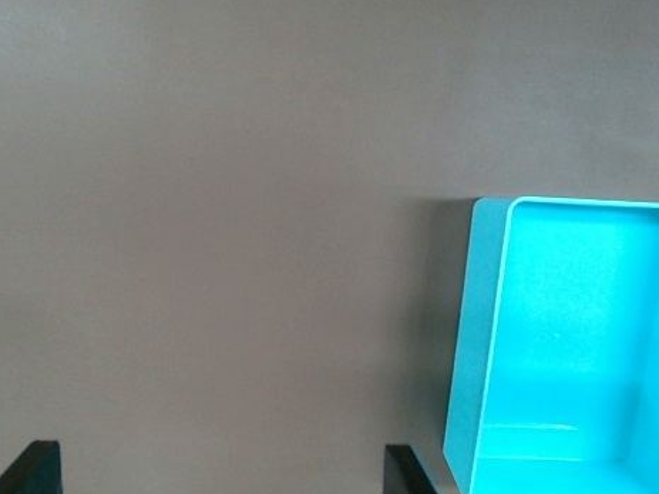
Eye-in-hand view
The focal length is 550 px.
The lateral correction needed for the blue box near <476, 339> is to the right.
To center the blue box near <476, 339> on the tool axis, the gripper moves 22.7 cm to the right and 7.1 cm down.
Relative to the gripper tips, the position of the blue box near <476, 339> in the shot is higher.
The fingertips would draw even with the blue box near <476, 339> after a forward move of 38.0 cm.
